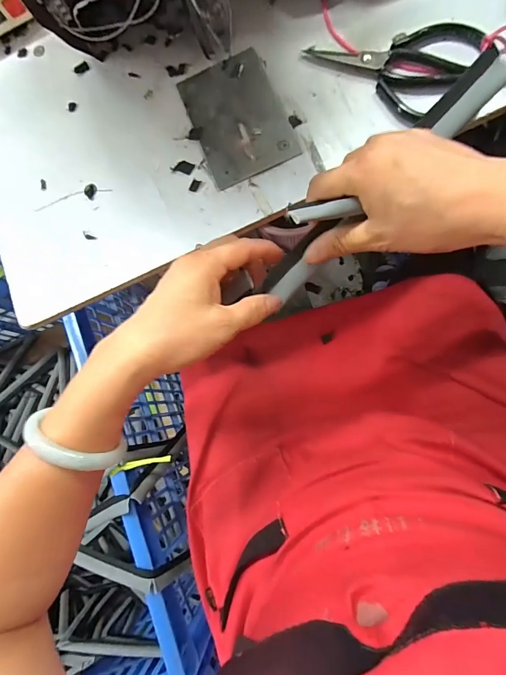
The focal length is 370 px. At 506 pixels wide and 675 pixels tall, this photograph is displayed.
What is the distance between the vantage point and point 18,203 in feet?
1.379

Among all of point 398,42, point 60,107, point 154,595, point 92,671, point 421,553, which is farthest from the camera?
point 92,671

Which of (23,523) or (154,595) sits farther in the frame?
(154,595)

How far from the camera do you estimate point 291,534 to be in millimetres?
365

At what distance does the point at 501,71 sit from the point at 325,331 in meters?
0.354

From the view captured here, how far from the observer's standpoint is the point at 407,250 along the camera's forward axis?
0.831ft

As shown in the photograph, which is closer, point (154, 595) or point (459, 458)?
point (459, 458)

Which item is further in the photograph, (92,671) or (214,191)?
(92,671)

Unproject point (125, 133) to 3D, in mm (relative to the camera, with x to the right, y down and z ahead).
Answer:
(-142, -228, 416)

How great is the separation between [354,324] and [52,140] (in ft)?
1.488

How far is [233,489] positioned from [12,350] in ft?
3.208

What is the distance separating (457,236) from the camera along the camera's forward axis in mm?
231

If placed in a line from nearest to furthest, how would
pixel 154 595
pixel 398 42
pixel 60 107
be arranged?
pixel 398 42 → pixel 60 107 → pixel 154 595

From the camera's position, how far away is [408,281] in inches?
21.29

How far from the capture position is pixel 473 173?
217 millimetres

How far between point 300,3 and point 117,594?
1145 mm

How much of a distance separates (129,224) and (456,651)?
424 millimetres

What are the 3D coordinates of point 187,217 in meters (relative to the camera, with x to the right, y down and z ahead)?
(-0.068, -0.126, 0.393)

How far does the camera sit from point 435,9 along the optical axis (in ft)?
1.229

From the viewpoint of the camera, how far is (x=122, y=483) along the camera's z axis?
1.860ft

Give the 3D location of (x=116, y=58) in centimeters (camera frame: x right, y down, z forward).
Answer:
(-15.9, -32.4, 43.3)

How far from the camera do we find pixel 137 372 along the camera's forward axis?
0.250 metres

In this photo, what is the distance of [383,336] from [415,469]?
21.6 centimetres
